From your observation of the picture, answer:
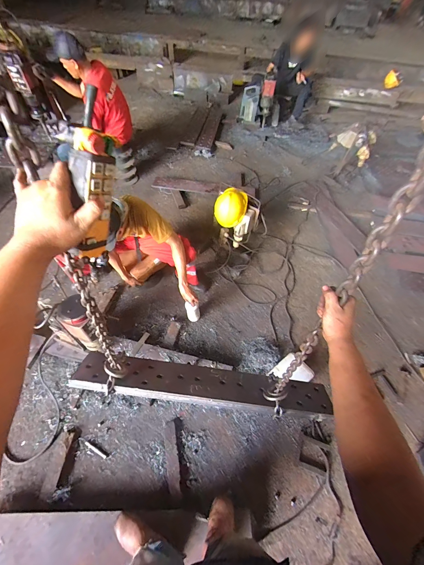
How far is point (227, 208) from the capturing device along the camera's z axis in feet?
5.816

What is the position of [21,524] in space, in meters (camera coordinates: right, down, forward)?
(-0.917, 1.165, 1.235)

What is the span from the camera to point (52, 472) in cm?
135.5

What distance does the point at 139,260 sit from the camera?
6.118 feet

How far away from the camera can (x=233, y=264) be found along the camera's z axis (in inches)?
84.90

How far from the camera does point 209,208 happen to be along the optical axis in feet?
8.651

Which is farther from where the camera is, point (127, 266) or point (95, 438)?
point (127, 266)

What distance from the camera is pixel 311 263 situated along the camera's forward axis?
232.8cm

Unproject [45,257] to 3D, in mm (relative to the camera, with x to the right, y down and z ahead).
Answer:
(-218, -32, 334)

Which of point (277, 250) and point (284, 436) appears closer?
point (284, 436)

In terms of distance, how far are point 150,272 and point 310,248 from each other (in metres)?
1.512

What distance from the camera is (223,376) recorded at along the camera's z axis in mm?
1256

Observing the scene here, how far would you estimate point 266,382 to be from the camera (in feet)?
4.095

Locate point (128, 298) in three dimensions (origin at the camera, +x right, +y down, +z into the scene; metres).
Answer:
(-0.643, 0.119, 1.965)

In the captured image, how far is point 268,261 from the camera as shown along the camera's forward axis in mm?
2231

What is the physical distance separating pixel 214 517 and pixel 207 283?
1.425 m

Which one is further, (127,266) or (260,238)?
(260,238)

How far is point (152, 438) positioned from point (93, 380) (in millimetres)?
628

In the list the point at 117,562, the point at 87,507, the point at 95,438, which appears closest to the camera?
the point at 117,562

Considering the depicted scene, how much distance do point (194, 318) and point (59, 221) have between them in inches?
59.35

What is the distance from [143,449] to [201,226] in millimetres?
1923

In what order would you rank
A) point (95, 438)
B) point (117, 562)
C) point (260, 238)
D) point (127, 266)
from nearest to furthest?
1. point (117, 562)
2. point (95, 438)
3. point (127, 266)
4. point (260, 238)

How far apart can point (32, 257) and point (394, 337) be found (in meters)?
2.363
